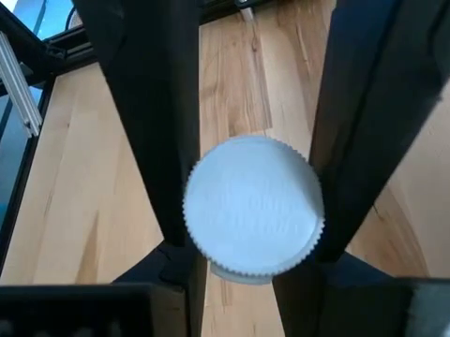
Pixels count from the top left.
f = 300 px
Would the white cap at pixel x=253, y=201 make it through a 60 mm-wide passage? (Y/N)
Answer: Y
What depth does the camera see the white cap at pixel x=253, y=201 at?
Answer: approximately 2.3 in
